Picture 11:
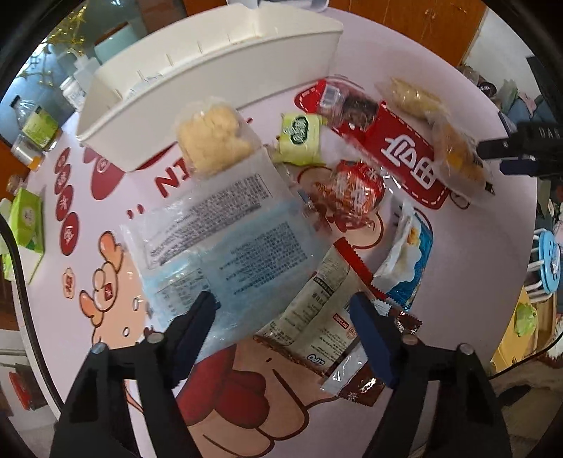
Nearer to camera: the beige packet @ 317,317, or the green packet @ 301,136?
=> The beige packet
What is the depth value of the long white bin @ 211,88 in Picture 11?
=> 167 mm
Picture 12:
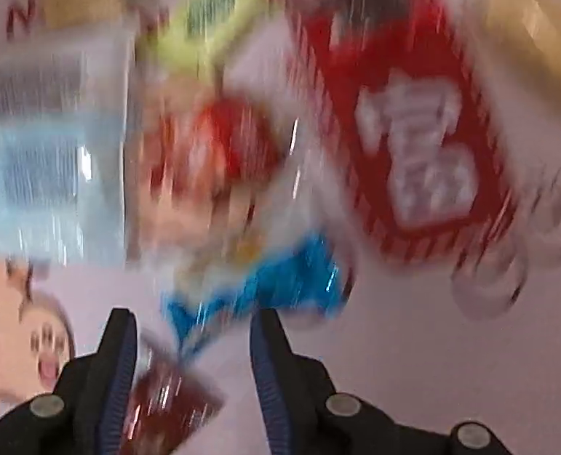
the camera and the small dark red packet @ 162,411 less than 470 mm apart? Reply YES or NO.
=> YES
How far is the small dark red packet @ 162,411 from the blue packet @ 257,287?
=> 80 mm
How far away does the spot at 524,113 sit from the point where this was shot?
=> 214 mm
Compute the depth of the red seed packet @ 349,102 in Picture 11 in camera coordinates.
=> 196 mm
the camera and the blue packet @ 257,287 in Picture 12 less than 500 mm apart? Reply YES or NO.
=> YES
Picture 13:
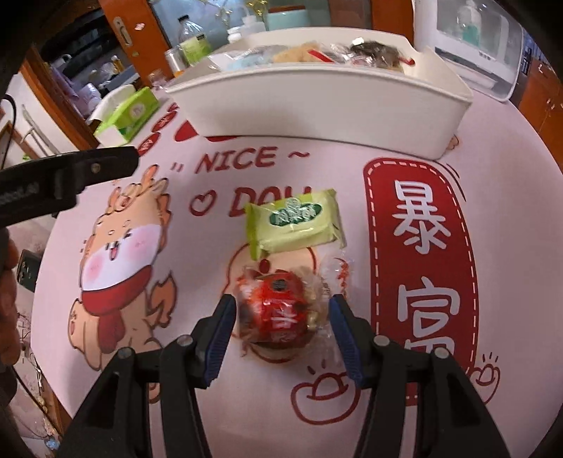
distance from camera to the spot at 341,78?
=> 126 mm
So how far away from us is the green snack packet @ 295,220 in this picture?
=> 151 mm
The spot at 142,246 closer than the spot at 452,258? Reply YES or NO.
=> NO
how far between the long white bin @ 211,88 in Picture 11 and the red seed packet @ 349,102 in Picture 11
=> 146 mm
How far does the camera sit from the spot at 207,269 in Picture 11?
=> 140 mm
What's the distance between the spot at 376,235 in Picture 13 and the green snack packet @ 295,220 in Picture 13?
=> 63 mm
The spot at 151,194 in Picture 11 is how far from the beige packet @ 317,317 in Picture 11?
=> 193 mm
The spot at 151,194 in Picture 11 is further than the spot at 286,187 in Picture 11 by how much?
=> 28 mm
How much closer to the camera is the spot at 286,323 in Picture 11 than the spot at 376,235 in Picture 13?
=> 29 mm
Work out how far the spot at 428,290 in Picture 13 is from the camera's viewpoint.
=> 126 mm
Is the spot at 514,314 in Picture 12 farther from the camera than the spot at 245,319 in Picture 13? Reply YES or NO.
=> YES
